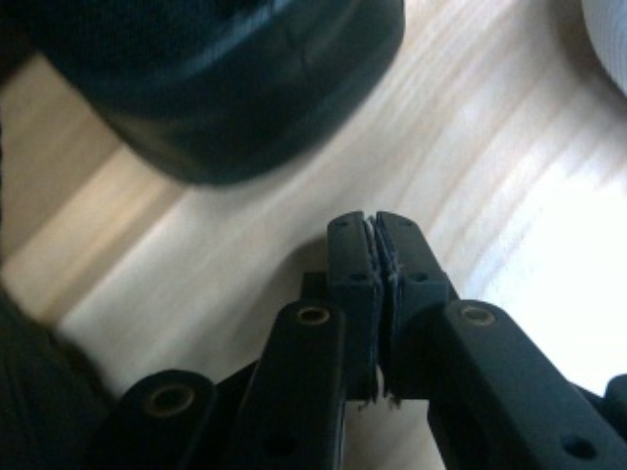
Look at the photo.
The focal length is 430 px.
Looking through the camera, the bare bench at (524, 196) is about 11 cm away.
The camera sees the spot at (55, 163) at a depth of 14 cm.
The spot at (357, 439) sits 11 cm from the camera.
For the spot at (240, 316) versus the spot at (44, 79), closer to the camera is the spot at (240, 316).
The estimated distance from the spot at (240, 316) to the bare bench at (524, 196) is 8 cm.
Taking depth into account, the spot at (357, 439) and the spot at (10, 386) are 9 cm apart.
